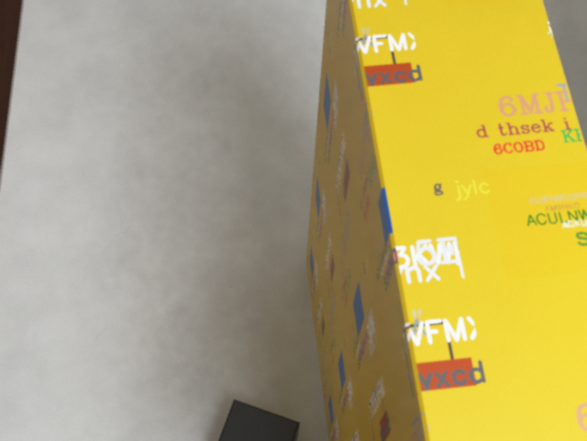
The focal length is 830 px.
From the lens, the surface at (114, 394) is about 45.9 cm away.
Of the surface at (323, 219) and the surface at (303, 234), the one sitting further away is the surface at (303, 234).
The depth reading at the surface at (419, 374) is 18.4 cm.
